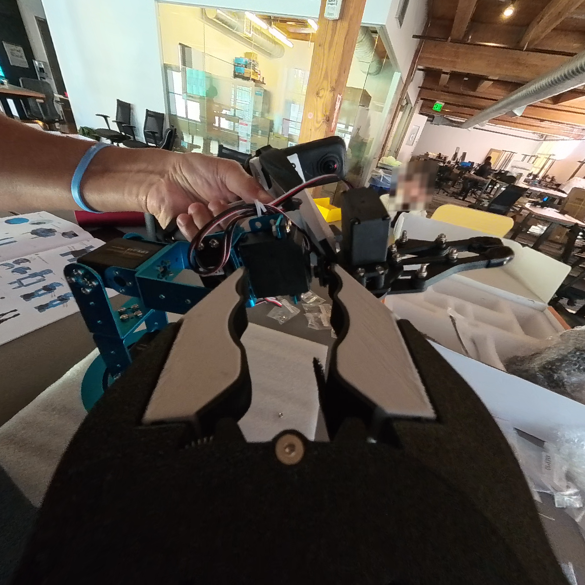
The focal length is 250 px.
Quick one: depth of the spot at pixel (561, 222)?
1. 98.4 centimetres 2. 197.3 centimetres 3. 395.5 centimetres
3. 395.5 centimetres

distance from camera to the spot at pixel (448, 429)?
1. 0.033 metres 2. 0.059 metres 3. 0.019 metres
2. 0.059 metres

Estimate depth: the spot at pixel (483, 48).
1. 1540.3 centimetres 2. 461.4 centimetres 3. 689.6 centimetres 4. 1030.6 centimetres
2. 461.4 centimetres

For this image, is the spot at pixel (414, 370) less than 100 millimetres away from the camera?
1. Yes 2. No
1. Yes

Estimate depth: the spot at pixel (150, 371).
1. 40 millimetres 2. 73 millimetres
2. 73 millimetres

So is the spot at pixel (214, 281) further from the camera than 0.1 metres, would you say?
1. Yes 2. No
1. Yes

